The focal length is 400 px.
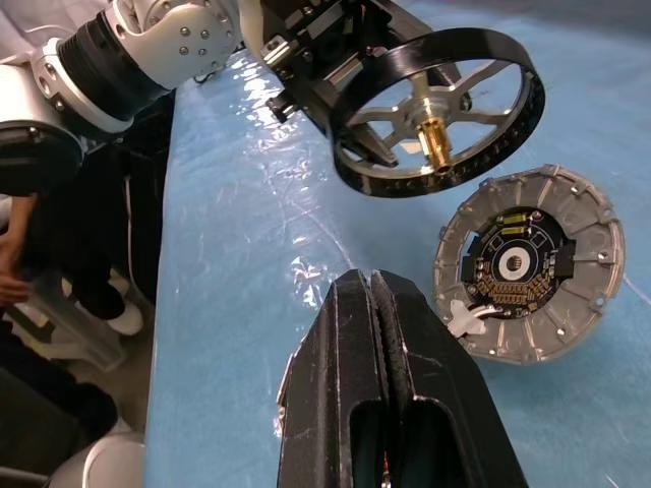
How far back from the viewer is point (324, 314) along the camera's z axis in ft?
0.26

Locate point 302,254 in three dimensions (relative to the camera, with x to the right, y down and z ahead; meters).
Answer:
(-0.015, 0.009, 0.337)

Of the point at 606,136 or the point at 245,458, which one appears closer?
the point at 245,458

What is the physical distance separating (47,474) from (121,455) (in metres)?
0.06

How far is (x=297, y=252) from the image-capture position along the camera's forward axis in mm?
342

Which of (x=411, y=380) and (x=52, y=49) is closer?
(x=411, y=380)

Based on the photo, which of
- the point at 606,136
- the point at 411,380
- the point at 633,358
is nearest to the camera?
the point at 411,380

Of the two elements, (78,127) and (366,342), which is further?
(78,127)

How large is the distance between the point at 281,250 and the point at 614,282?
250 millimetres

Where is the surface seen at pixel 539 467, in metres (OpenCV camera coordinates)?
(0.098, 0.100, 0.177)

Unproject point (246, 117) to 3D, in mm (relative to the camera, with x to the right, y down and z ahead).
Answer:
(-114, -197, 624)

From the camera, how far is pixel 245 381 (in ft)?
0.86

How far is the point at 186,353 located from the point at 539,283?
0.24m

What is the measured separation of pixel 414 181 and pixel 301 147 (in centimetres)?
31.3

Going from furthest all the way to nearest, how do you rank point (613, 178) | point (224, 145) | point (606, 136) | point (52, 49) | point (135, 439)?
point (224, 145), point (135, 439), point (606, 136), point (613, 178), point (52, 49)

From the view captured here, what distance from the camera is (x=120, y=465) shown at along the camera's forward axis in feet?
1.16

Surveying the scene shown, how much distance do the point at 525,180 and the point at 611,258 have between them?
0.06 m

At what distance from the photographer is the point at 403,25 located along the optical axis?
0.17m

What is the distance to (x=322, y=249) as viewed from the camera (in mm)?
335

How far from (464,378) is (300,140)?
46.8cm

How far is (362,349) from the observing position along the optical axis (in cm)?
6.8

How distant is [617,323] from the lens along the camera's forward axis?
213 mm

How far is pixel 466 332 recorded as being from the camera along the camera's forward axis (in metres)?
0.19
